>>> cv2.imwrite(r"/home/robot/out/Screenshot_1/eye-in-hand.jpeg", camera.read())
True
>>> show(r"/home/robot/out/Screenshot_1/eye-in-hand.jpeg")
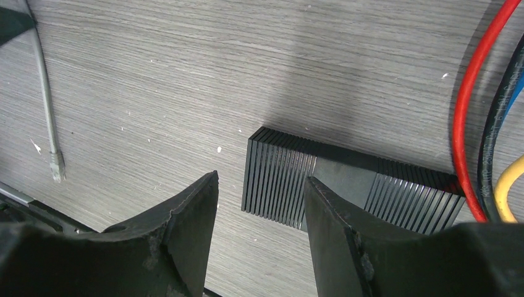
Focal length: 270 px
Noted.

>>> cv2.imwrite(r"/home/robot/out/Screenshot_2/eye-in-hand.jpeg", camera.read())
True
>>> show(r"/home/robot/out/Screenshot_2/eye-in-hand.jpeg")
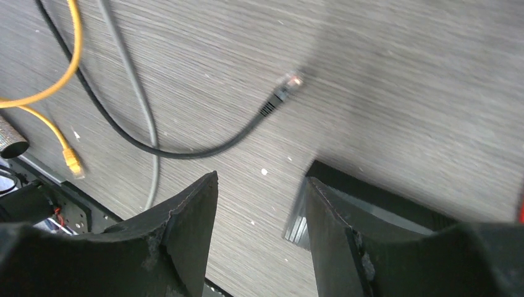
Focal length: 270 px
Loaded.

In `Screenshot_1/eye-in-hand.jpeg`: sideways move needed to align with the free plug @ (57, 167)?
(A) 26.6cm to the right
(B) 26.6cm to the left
B
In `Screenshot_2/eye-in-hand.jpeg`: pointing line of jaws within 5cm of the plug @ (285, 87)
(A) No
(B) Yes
B
